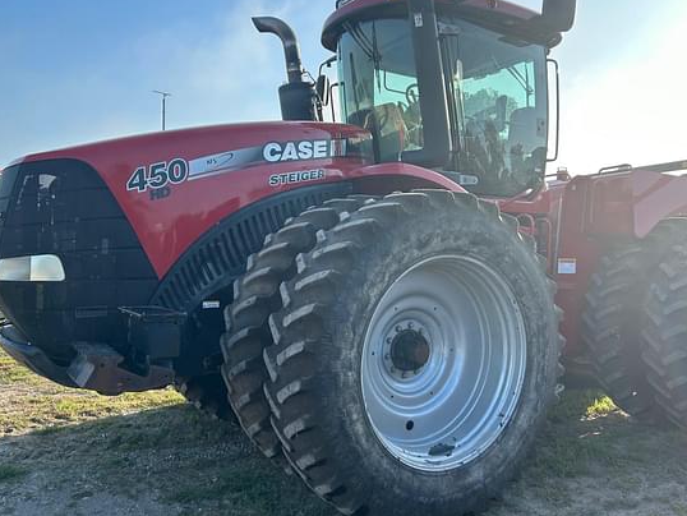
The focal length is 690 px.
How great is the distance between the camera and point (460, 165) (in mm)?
4771

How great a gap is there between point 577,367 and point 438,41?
8.48 feet

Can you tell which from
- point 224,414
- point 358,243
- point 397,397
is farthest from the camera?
point 224,414

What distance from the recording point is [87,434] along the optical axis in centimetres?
496

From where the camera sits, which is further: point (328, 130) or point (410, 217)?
point (328, 130)

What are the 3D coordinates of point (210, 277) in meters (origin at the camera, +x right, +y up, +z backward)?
(-0.70, -0.10, -3.63)

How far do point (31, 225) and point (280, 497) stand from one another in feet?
6.27

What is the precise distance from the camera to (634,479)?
3972 mm

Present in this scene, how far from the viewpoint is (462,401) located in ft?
12.6

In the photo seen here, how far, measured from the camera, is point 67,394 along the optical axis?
614 cm

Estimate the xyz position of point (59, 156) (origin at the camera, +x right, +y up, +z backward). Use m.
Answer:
(-1.45, 0.52, -3.56)

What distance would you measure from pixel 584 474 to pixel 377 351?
156cm

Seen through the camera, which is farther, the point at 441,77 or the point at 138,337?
the point at 441,77

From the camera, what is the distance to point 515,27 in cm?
491

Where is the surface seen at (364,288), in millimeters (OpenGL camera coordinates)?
(95, -134, -3089)

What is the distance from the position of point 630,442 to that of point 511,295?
1.69m

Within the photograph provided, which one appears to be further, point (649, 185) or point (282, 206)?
point (649, 185)

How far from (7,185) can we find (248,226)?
1.25 metres

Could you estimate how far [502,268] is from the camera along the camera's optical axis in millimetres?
3681

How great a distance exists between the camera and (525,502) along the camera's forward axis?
3.67m

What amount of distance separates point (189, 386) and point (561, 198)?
3.11 m

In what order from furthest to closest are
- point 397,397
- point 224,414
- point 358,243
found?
point 224,414 > point 397,397 > point 358,243

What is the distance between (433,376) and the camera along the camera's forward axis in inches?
151
